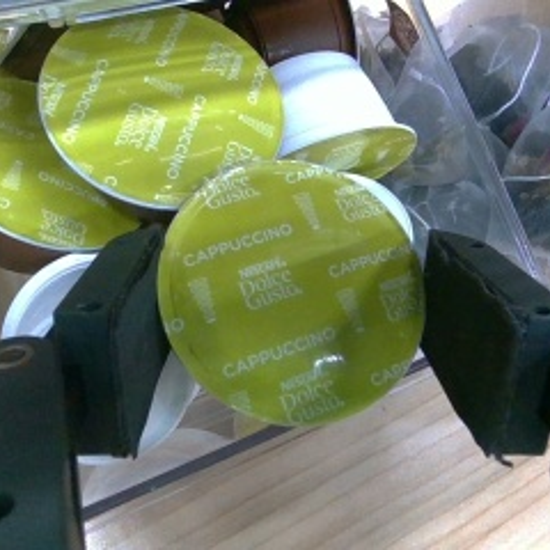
The width across the yellow-green foil lid at (292, 310) works out to 4.8 centimetres.
The scene depth at the yellow-green foil lid at (292, 310) is 8.7 centimetres.
